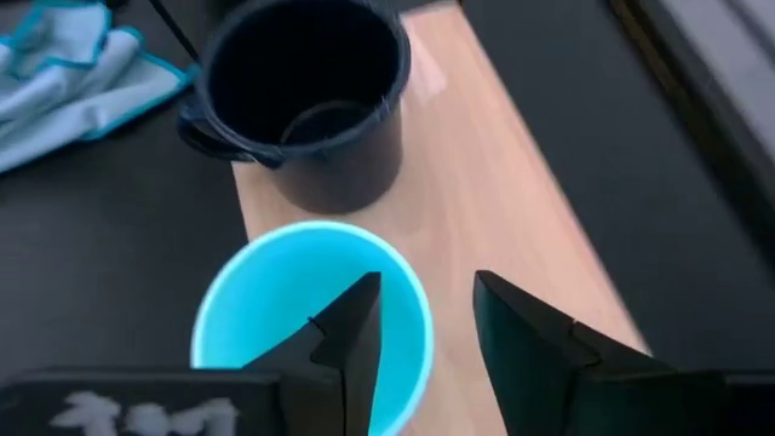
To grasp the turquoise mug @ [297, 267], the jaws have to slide left.
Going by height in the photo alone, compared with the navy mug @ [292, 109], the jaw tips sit lower.
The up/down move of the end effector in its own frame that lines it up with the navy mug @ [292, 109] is 0.033 m up.
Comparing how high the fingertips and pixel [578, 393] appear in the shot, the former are higher.
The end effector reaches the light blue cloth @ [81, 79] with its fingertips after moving 0.274 m to the left, 0.052 m up and 0.257 m forward.
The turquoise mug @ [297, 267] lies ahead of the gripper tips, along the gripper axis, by 0.048 m.
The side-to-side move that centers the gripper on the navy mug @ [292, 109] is 0.076 m to the left.
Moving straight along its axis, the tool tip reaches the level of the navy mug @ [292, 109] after 0.178 m.
